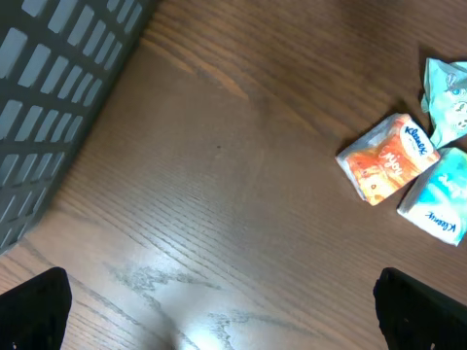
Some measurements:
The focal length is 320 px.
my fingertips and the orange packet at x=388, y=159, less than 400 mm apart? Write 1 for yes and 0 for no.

1

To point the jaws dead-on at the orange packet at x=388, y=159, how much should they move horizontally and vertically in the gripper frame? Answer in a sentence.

The gripper should go 147 mm to the right and 35 mm down.

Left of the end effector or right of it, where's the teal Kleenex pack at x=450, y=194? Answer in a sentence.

To reach the teal Kleenex pack at x=450, y=194, the hand has to go right.

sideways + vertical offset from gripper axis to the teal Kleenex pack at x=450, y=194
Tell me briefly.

Shift 202 mm to the right and 62 mm down.

